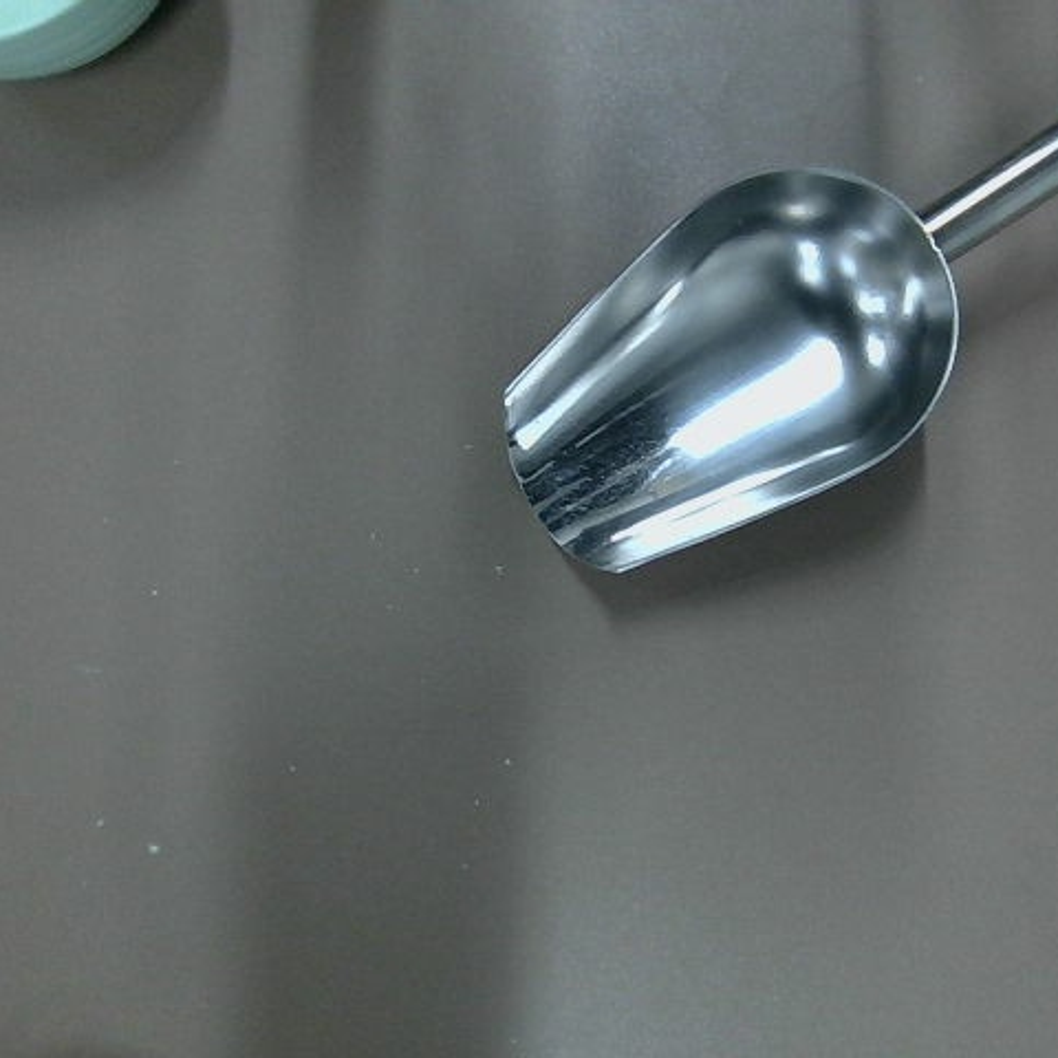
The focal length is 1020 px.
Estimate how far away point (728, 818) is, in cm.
33.2
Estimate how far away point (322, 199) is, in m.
0.357
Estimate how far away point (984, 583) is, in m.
0.340
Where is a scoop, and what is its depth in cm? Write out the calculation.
Location: (768, 353)
Endpoints: (810, 171), (929, 409)
Apparent span = √((929 − 810)² + (409 − 171)²) = 266 px
Physical span ≈ 8.2 cm
Depth = focal length × physical span / apparent span = 1020 × 8.2 / 266 = 31.4 cm
